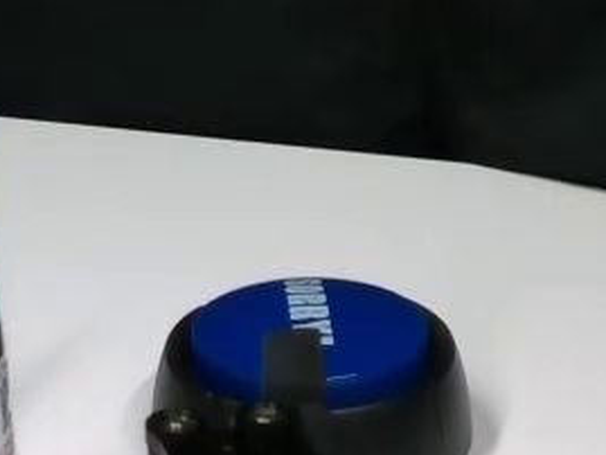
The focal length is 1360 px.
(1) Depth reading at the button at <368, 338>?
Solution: Depth: 36.2 cm.
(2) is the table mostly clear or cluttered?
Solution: mostly clear
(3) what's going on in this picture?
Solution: a dark gripper is in front of a blue button with a black base, sitting on a white surface with a dark backdrop behind.
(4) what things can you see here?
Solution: blue button with a black base, white table, dark backdrop, part of a gripper, edge of something at the left
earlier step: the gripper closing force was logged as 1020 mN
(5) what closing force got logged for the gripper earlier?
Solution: the logged closing force was 1020 mN.
